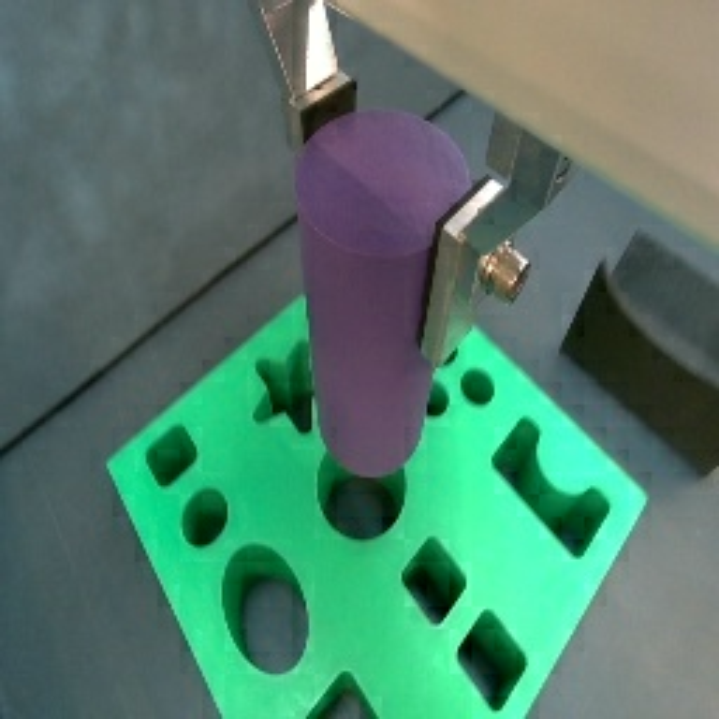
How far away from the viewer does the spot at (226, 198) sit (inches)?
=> 15.5in.
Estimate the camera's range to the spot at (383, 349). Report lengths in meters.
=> 0.131m.
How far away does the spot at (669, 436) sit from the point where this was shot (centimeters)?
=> 31.6cm.
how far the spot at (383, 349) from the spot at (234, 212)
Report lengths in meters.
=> 0.308m.
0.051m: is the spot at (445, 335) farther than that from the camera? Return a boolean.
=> True
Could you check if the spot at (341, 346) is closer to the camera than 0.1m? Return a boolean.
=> False
